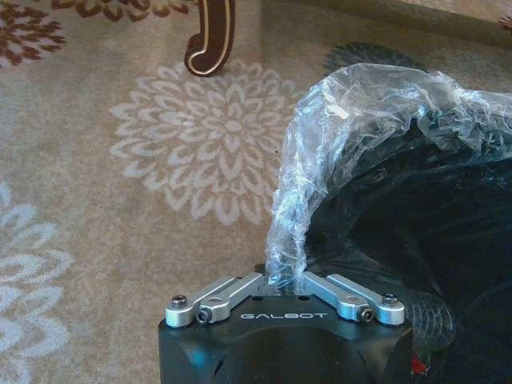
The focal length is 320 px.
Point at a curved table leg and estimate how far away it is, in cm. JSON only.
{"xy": [209, 48], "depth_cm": 64.4}
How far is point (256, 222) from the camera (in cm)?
52.4
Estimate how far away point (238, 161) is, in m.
0.586
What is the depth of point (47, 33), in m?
0.668
